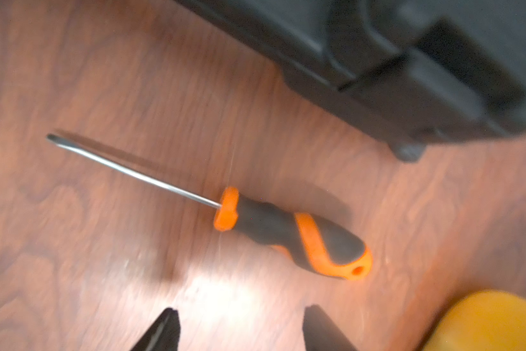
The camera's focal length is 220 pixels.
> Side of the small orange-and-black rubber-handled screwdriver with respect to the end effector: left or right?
right
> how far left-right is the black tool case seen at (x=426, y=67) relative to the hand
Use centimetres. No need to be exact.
right by 5
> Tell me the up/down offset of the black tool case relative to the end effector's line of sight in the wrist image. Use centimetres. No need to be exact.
up by 9
